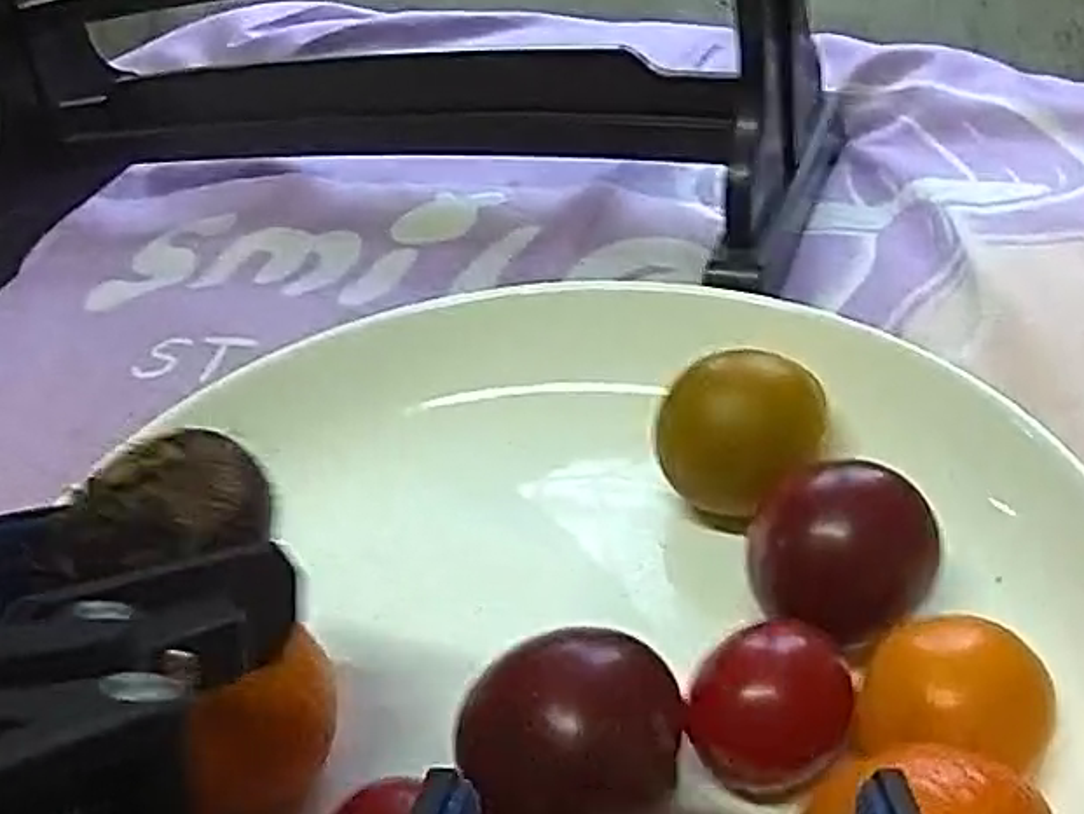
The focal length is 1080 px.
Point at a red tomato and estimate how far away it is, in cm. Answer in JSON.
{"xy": [770, 704], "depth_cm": 18.6}
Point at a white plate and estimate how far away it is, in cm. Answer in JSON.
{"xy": [461, 467], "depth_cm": 27.1}
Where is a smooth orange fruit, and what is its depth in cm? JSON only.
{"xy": [257, 736], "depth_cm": 18.4}
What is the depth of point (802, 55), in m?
0.33
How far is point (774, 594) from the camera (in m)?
0.21
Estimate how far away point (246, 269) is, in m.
0.37
